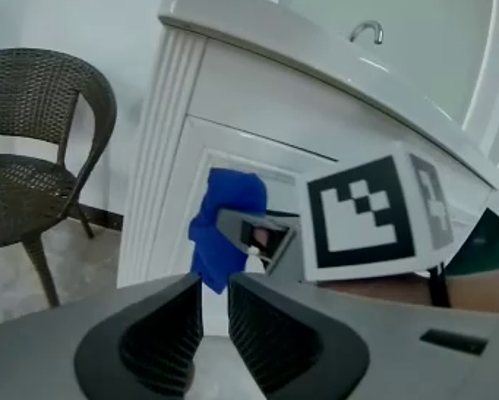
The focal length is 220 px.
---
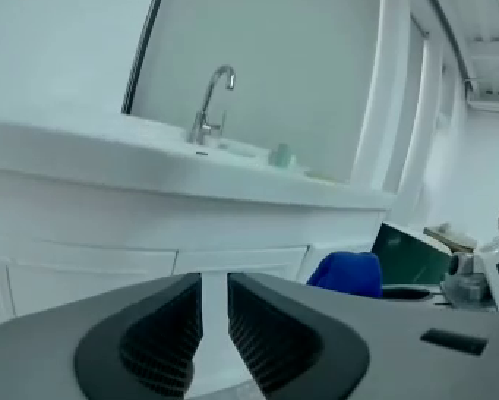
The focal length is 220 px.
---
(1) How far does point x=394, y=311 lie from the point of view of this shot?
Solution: 0.073 m
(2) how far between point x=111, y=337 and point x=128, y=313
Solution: 0.014 m
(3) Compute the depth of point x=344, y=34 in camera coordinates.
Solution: 1.181 m
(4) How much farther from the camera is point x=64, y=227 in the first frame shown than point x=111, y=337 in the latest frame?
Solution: 0.699 m
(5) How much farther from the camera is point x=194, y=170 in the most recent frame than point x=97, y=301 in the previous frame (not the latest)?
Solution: 0.190 m
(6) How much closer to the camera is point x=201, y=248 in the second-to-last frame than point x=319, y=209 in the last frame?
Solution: 0.234 m
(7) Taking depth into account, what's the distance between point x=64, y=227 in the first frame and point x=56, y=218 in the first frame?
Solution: 0.587 m
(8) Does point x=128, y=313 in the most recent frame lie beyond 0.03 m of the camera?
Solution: yep
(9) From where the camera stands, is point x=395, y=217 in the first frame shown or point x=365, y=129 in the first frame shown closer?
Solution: point x=395, y=217 in the first frame shown
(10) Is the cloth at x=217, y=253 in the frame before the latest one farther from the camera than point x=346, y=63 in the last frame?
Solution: nope
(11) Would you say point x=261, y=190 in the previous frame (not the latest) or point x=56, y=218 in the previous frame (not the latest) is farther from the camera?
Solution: point x=56, y=218 in the previous frame (not the latest)
